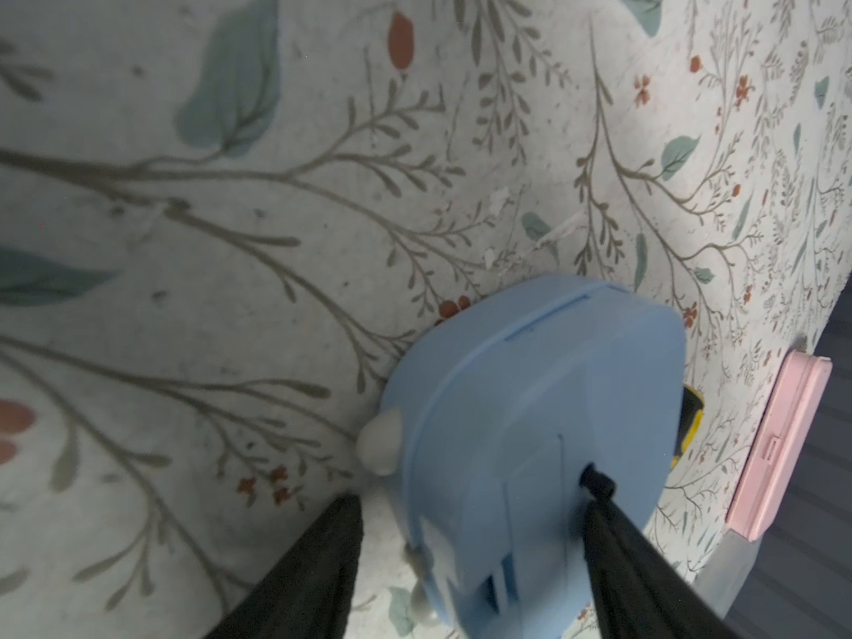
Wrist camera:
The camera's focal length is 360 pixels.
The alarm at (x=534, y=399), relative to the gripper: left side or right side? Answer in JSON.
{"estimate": "right"}
